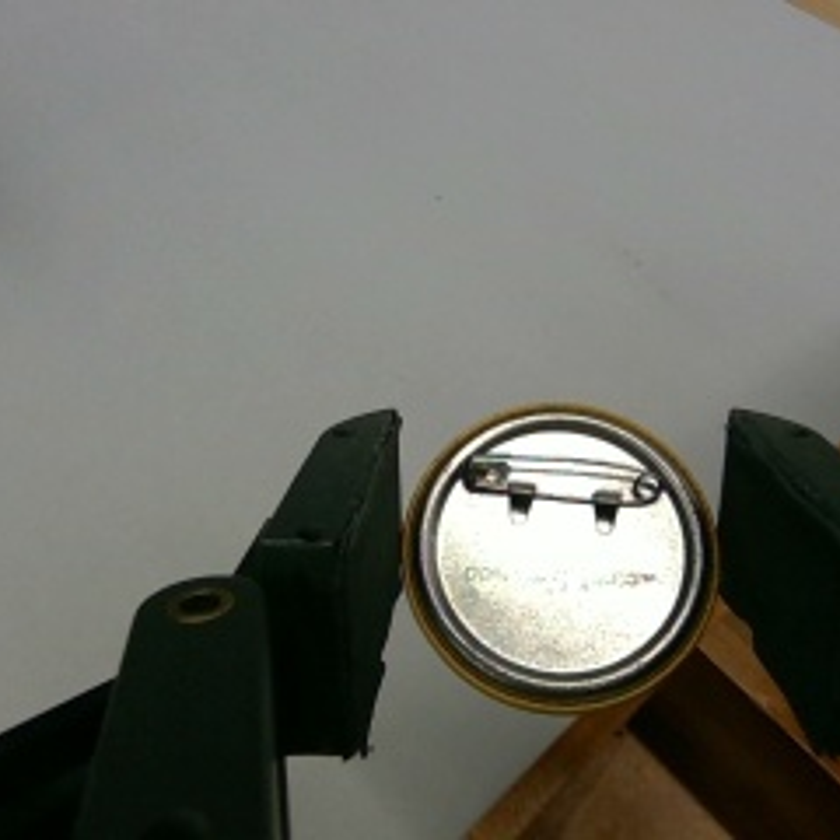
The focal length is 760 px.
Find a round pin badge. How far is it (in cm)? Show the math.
Location: (561, 554)
Endpoints: (407, 558), (715, 558)
Size in the image = 715 − 407 = 308 px
Actual size ≈ 3.6 cm
Distance = focal length × actual size ÷ size in the image = 760 × 3.6 ÷ 308 = 8.9 cm
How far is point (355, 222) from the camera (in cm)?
27.0
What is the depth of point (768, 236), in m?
0.272
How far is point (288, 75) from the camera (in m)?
0.314
